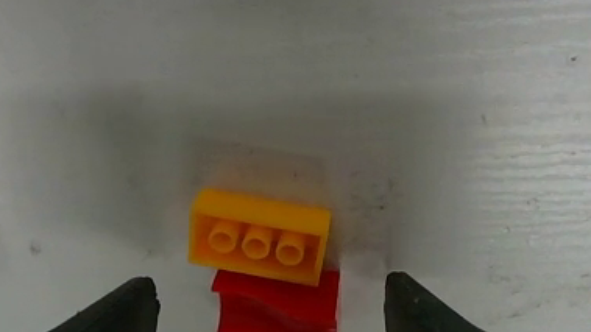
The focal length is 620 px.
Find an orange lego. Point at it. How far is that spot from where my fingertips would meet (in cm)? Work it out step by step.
Where the fingertips would meet: at (269, 288), depth ≈ 14.9 cm
Orange lego: at (245, 234), depth ≈ 14.6 cm
Forward = object depth - fingertip depth = 14.6 - 14.9 = -0.3 cm
Right of the fingertips ≈ -0.6 cm
Down from the fingertips ≈ -1.3 cm
Distance = sqrt(forward^2 + right^2 + down^2) = sqrt((-0.3)^2 + (-0.6)^2 + (-1.3)^2) = 1.5 cm
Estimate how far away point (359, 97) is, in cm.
13.2
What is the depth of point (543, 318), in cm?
15.5
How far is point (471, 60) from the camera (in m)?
0.125
